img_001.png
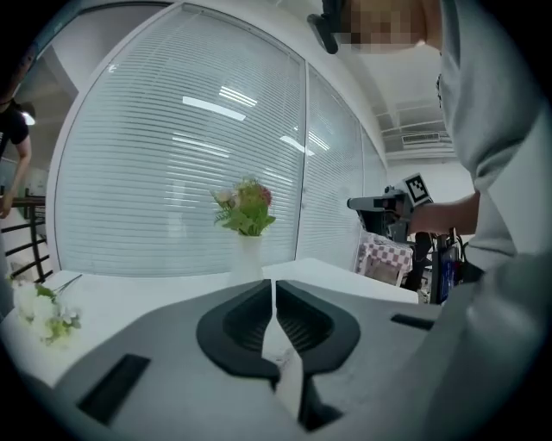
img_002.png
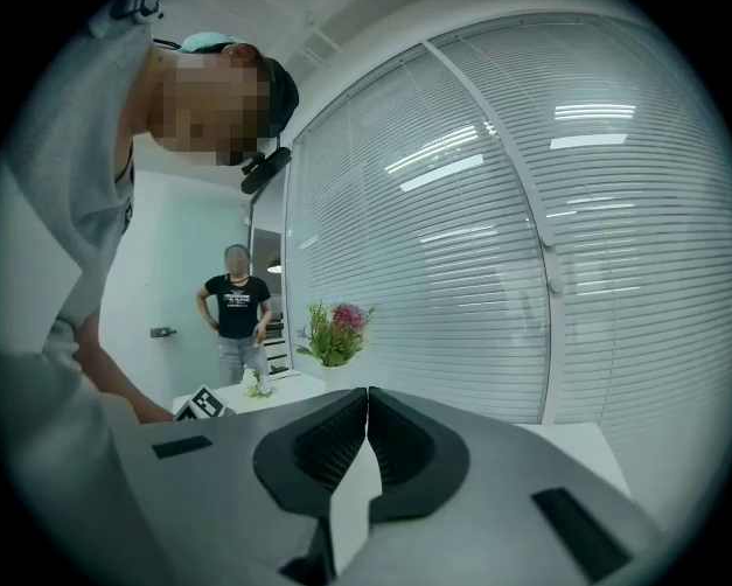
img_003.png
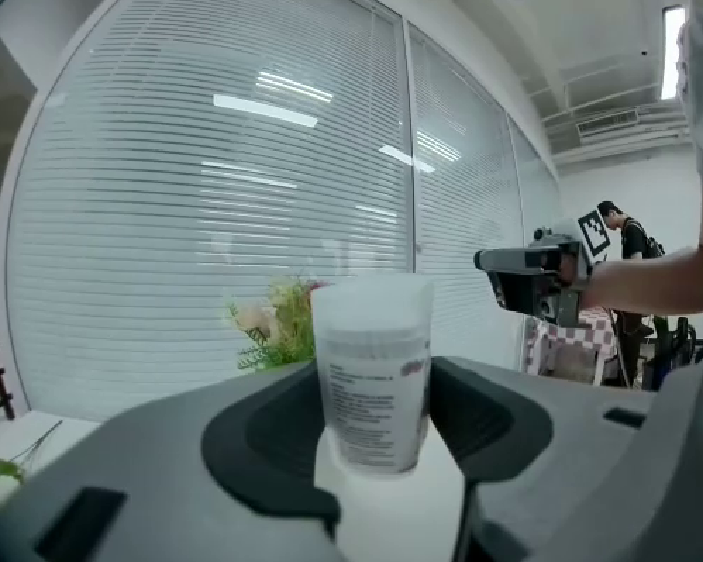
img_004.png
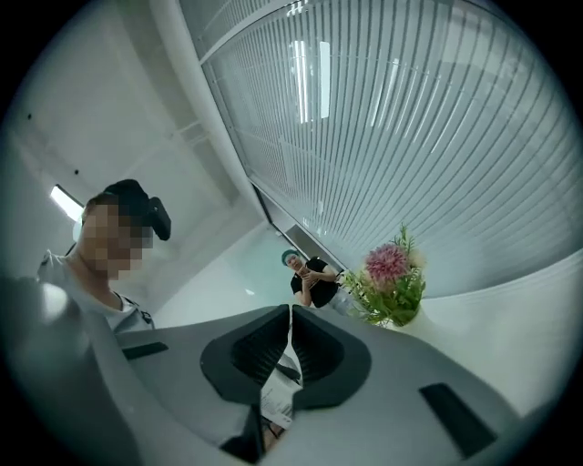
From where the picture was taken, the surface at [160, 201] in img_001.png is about 353 millimeters away.
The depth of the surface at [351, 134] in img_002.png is 725 millimeters.
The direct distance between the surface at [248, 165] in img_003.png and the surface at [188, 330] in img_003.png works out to 384 millimeters.
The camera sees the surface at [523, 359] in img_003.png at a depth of 1334 millimeters.
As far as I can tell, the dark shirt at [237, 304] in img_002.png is 1085 millimeters from the camera.
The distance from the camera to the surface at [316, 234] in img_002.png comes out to 828 millimeters.
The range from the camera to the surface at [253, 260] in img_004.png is 1987 millimeters.
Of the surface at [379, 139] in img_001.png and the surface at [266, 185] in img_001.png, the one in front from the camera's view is the surface at [266, 185] in img_001.png.
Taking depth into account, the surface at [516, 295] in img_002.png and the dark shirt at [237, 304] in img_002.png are 1468 millimeters apart.
